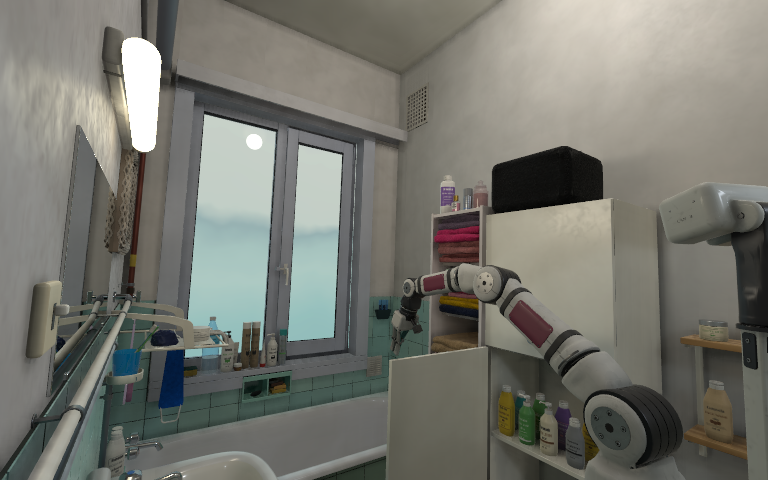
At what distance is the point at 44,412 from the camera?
1.502 feet

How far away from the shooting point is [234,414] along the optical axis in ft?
6.630

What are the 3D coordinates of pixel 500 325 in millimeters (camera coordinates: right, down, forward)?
(479, 351, 1431)

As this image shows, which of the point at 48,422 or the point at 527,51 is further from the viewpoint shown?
the point at 527,51

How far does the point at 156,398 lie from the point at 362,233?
5.030ft

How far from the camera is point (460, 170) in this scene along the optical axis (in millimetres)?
2211

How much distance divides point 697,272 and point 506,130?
110.3 cm

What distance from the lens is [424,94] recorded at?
8.409 feet

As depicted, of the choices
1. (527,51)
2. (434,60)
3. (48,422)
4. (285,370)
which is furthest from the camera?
(434,60)

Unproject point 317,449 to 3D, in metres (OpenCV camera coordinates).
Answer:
(-0.419, 1.319, 2.193)

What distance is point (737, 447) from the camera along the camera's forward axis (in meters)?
1.029

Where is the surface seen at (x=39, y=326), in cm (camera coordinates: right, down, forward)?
(-36.8, 9.2, 37.2)

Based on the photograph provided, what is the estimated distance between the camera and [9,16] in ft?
0.855

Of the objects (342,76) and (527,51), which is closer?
(527,51)

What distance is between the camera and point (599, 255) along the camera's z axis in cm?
113.8

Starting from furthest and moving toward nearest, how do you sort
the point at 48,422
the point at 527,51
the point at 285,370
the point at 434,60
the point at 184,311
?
the point at 434,60
the point at 285,370
the point at 184,311
the point at 527,51
the point at 48,422

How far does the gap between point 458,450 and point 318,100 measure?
221.9 cm

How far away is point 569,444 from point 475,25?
2291 millimetres

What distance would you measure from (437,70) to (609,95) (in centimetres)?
127.2

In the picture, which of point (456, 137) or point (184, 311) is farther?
point (456, 137)

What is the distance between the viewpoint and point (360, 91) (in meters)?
2.630

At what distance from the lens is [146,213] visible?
1837mm

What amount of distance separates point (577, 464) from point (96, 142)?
1.633 meters
